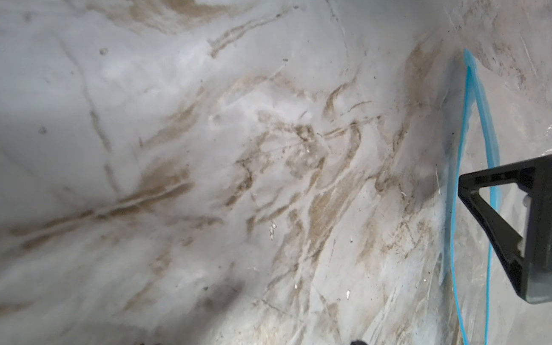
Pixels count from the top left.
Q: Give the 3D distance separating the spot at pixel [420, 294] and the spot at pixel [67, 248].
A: ~19.9 centimetres
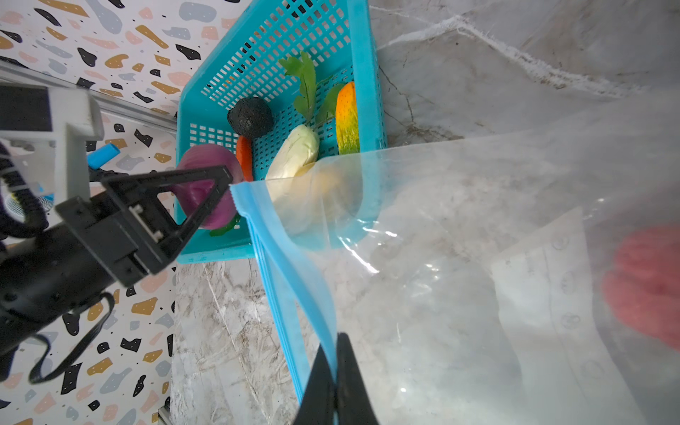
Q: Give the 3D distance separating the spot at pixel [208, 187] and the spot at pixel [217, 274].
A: ~33.3 centimetres
